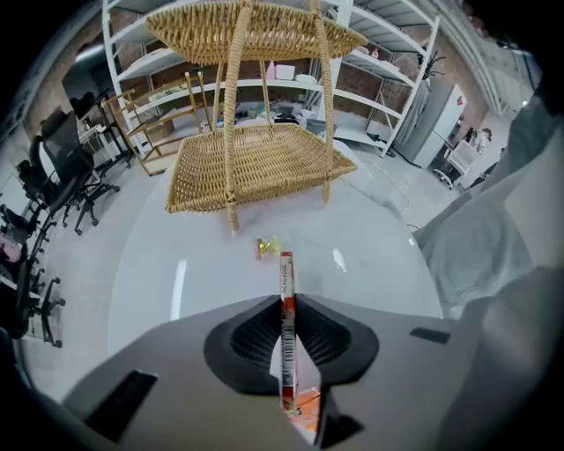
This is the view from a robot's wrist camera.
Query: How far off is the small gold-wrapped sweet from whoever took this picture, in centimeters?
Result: 14.4 cm
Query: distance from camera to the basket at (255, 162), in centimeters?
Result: 22.1 cm
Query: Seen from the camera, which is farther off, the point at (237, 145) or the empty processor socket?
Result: no empty processor socket visible
